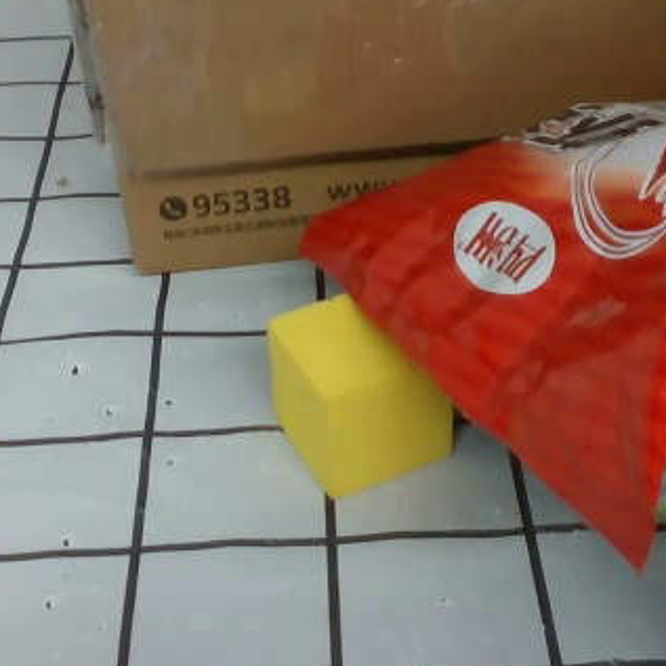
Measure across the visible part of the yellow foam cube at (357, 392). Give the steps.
Actual size ≈ 4.6 cm
Edges: (322, 300), (390, 477)
Apparent size = √((390 - 322)² + (477 - 300)²) = 190 px
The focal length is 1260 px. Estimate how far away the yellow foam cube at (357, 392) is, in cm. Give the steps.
Distance from the camera = focal length × actual size / apparent size = 1260 × 4.6 / 190 = 30.5 cm
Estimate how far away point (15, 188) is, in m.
0.429
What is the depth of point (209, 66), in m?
0.340
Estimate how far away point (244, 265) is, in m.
0.386
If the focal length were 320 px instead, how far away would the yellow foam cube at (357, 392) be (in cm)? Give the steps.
Distance from the camera = focal length × actual size / apparent size = 320 × 4.6 / 190 = 7.7 cm
